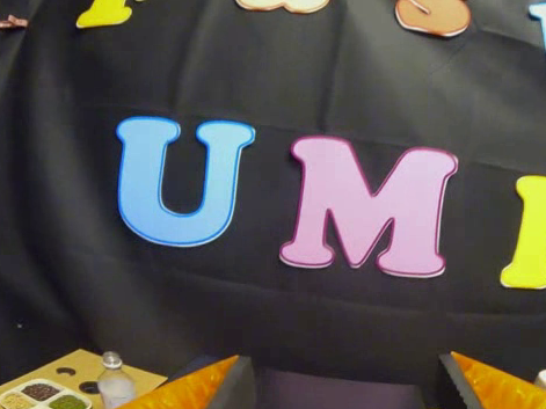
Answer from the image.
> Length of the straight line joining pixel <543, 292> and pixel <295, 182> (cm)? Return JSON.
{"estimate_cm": 64.9}
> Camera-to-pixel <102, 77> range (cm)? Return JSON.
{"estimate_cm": 84.3}
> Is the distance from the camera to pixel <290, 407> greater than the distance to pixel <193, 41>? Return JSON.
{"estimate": false}
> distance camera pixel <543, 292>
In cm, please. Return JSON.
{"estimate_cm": 69.8}
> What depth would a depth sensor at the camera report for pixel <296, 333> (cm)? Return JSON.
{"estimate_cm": 76.5}
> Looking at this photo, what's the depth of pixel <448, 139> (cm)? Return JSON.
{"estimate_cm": 74.4}
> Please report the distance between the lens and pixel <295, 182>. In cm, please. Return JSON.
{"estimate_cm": 77.8}
